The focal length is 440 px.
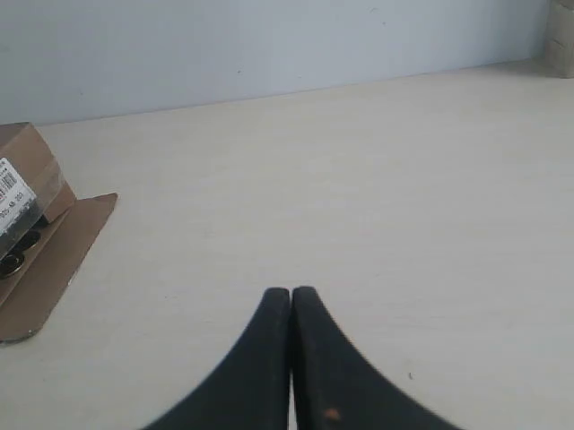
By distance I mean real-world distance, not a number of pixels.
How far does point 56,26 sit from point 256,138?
0.994 ft

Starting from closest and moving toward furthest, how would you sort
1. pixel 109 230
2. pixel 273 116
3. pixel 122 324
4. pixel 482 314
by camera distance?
1. pixel 482 314
2. pixel 122 324
3. pixel 109 230
4. pixel 273 116

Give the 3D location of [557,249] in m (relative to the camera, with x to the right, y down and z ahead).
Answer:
(0.200, 0.041, 0.329)

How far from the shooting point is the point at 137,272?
0.380m

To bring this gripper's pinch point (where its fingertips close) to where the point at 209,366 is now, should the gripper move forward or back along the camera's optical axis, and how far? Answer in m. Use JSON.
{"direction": "forward", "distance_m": 0.177}

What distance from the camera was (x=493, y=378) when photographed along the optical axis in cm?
26.1

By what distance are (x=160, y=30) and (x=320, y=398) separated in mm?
583

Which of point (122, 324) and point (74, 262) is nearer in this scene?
point (122, 324)

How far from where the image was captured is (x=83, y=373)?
309 millimetres

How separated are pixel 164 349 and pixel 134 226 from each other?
0.155 meters

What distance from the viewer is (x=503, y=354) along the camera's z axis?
0.272 metres

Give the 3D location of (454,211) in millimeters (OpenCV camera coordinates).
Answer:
(142, 15, 377)

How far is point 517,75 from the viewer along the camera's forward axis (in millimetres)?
551

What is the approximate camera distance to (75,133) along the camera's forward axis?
619 mm

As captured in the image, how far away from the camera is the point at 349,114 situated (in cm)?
54.1

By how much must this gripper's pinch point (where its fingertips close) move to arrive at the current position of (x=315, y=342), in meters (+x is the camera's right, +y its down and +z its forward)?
(0.004, -0.005, -0.033)

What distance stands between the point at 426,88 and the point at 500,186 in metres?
0.212

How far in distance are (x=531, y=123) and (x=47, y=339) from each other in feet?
1.609

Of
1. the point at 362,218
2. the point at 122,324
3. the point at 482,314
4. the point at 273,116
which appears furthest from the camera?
the point at 273,116

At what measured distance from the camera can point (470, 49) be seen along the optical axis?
22.58 inches

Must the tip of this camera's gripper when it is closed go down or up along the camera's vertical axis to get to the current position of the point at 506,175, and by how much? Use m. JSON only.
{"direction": "up", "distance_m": 0.051}

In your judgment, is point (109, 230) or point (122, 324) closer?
point (122, 324)

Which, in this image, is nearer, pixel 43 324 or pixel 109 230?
pixel 43 324

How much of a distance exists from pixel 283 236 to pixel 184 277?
0.090m

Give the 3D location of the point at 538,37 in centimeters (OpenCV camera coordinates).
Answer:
(31.8, -19.8, 56.2)

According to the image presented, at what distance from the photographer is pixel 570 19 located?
50.9 cm

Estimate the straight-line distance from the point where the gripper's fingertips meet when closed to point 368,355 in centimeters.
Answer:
18.5
